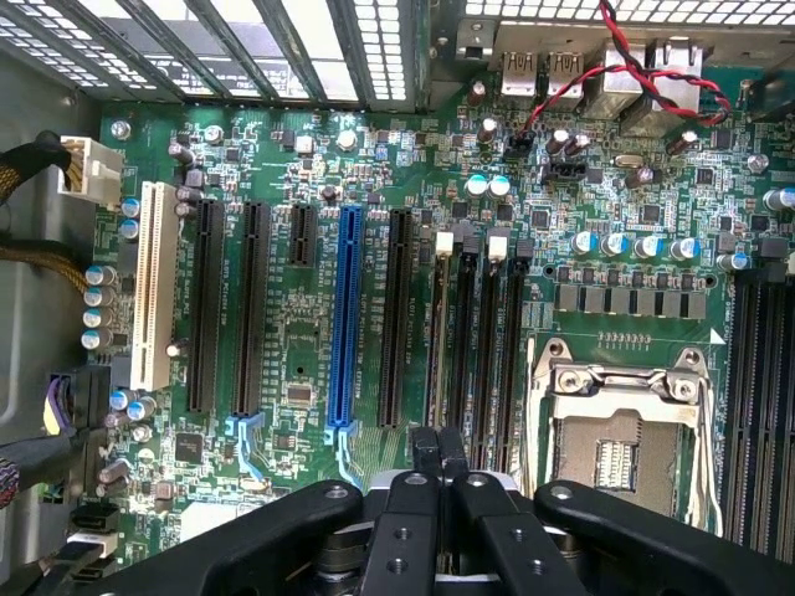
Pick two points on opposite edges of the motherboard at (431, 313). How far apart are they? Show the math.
True size ≈ 27.1 cm
Edges: (86, 332), (734, 297)
Apparent size = sqrt((734 - 86)^2 + (332 - 297)^2) = 649 px
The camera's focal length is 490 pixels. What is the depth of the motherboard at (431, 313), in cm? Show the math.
Distance from the camera = focal length * true size / apparent size = 490 * 27.1 / 649 = 20.5 cm
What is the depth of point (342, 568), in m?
0.098
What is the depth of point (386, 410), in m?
0.199
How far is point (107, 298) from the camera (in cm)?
20.9
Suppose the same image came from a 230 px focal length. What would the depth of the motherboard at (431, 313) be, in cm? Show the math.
Distance from the camera = focal length * true size / apparent size = 230 * 27.1 / 649 = 9.6 cm
